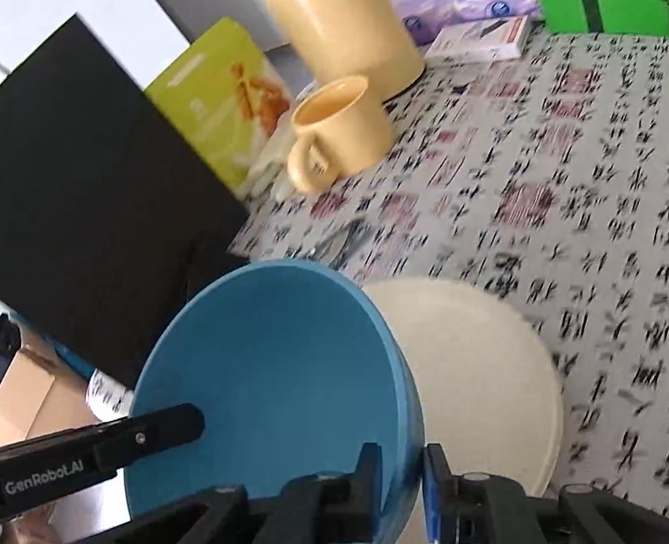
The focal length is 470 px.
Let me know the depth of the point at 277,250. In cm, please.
~50 centimeters.

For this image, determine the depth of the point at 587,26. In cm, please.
~49 centimeters.

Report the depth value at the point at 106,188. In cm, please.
~43 centimeters.

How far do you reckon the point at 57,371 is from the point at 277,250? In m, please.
~1.64 meters.

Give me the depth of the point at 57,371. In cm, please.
~166 centimeters.

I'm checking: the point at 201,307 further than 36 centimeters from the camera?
No.

